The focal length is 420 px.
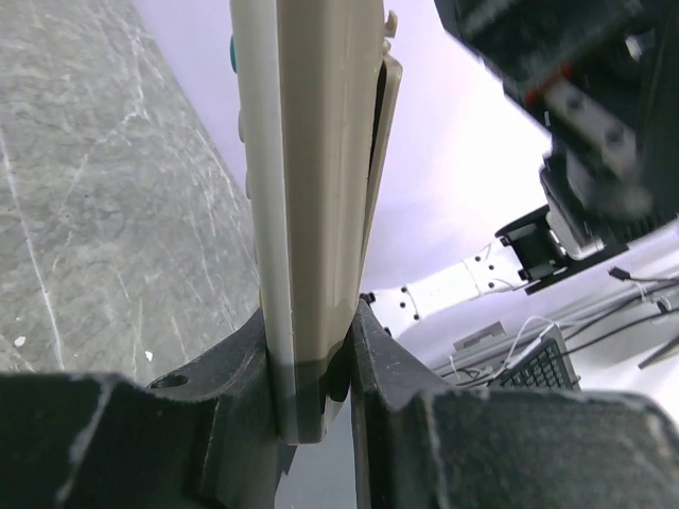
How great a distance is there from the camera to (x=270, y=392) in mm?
96

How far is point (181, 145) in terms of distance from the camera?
0.606 meters

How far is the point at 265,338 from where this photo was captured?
0.093m

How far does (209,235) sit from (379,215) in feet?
1.086

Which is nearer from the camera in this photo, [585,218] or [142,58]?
[585,218]

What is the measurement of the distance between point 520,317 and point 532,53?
73.6cm

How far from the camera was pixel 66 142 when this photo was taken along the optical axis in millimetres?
383

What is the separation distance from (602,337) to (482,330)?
211mm

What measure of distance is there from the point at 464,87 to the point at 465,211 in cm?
21.1

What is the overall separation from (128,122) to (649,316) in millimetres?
886

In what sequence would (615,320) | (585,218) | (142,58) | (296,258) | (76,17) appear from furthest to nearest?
(615,320), (142,58), (76,17), (585,218), (296,258)

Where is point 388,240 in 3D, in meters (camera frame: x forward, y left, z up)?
(0.780, -0.095, 0.032)

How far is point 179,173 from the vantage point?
1.836 ft

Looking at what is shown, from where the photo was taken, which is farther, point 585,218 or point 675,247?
point 675,247

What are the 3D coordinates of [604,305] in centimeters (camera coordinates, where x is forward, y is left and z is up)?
(74.5, -48.2, -8.8)

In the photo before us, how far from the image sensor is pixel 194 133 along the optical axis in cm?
67.1

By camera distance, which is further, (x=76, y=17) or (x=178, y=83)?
(x=178, y=83)

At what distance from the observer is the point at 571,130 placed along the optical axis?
16.2cm

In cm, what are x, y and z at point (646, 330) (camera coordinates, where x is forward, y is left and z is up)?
(75.8, -57.0, -13.5)

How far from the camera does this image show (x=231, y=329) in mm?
496

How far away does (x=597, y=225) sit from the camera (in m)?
0.271

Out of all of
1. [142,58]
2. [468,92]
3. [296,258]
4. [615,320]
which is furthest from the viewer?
[615,320]

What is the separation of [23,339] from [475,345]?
740mm
